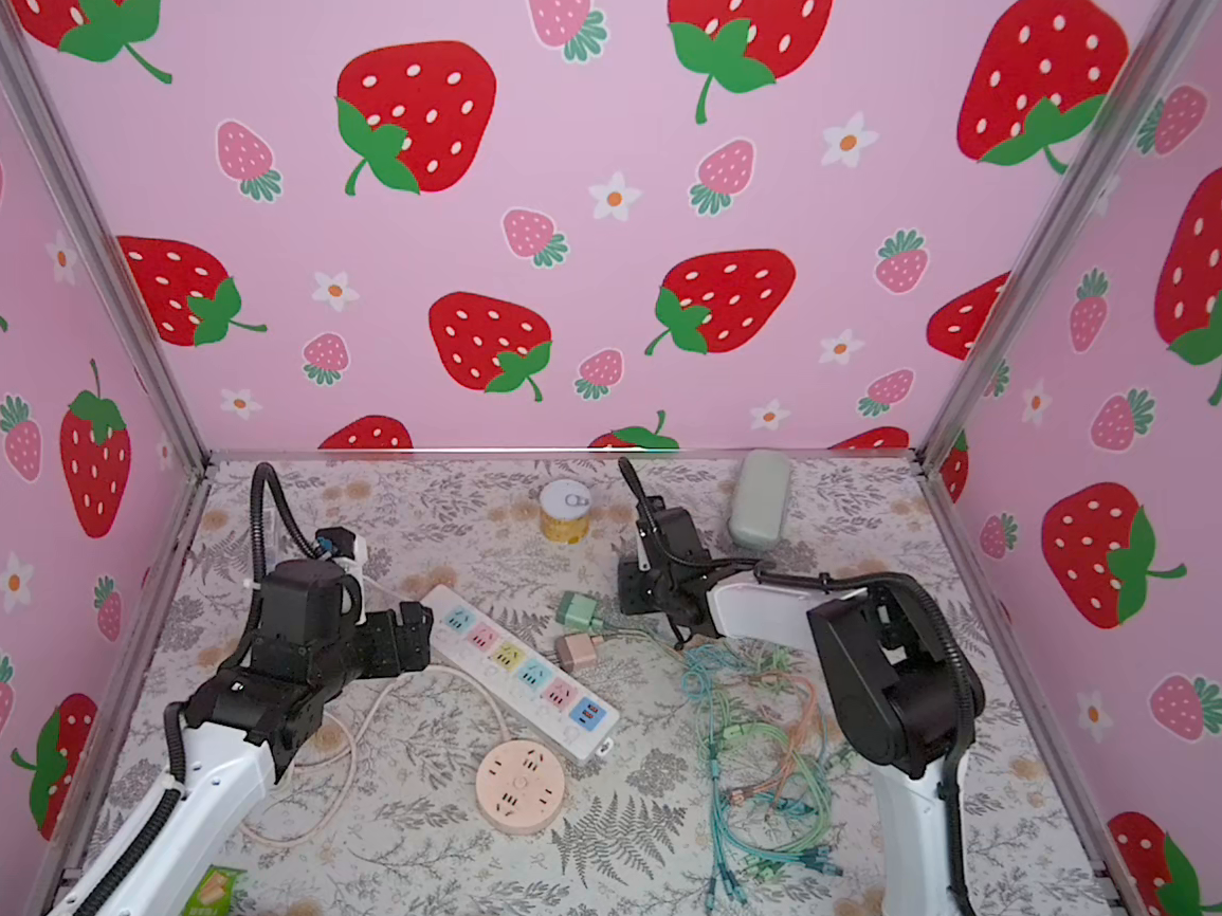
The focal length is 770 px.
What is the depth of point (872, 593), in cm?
62.7
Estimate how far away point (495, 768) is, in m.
0.888
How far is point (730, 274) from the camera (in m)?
1.042
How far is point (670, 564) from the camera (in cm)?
84.9
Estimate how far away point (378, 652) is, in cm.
73.2
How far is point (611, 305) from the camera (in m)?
1.077
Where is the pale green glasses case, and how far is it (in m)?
(761, 490), 1.162 m
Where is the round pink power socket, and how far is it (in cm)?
(521, 786), 87.3 cm
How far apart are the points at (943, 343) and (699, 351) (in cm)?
35.0
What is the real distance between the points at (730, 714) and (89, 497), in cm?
85.2
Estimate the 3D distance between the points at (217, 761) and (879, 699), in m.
0.473
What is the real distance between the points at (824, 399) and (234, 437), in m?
0.939
